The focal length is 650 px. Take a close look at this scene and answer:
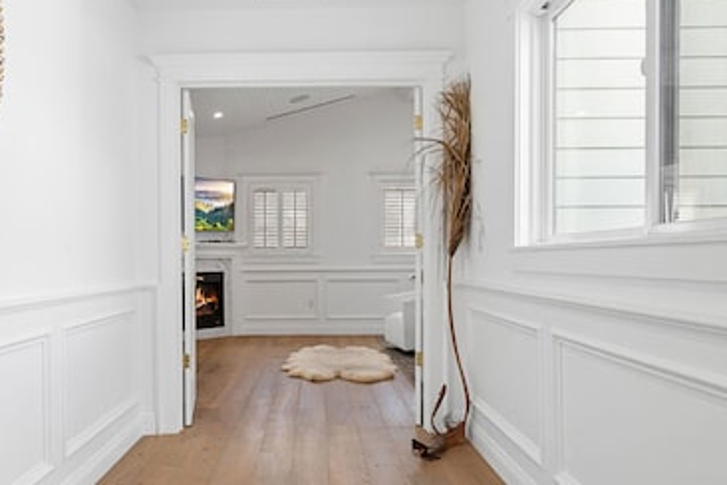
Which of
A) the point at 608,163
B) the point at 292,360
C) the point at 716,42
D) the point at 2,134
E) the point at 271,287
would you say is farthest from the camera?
the point at 271,287

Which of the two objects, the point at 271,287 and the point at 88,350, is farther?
the point at 271,287

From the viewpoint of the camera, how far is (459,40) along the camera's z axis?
3.87 m

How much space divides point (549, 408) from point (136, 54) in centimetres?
287

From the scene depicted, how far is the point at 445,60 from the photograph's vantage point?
151 inches

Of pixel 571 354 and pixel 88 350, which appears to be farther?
pixel 88 350

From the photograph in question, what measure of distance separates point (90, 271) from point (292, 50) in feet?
5.71

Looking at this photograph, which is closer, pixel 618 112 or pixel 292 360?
pixel 618 112

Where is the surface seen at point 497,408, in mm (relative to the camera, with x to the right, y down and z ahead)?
(630, 790, 3124)

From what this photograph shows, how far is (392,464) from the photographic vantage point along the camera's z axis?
3161 mm

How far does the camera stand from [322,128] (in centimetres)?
862

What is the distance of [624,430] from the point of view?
6.20 ft

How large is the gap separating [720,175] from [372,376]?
3932 mm

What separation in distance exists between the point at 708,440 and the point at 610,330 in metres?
0.49

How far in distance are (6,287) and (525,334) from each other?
6.47 feet

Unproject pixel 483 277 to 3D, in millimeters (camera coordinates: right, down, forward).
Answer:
(601, 180, 3363)

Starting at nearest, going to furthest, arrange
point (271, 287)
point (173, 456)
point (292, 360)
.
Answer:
1. point (173, 456)
2. point (292, 360)
3. point (271, 287)

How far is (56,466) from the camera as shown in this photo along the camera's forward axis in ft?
7.85

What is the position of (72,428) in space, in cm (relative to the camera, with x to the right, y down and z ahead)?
(-120, 77, 258)

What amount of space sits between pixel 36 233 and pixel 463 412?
2.48 metres

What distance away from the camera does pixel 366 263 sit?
8563mm

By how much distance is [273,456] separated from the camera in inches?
128

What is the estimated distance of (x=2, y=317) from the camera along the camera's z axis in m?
2.01
